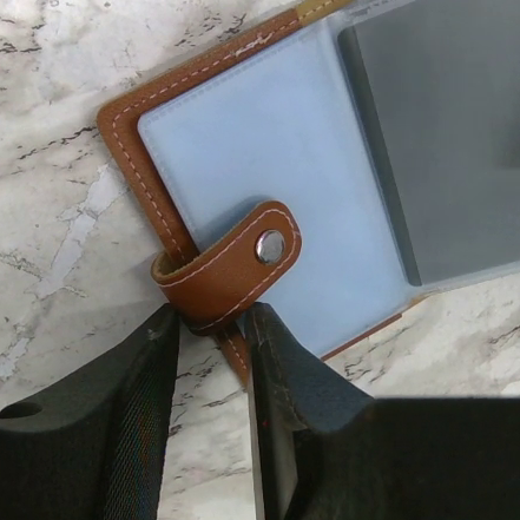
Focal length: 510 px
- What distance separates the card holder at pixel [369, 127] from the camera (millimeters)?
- 142 millimeters
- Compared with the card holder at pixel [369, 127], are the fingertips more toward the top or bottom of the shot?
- bottom
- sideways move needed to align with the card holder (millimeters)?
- right: 44 millimeters
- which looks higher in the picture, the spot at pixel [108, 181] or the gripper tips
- the spot at pixel [108, 181]
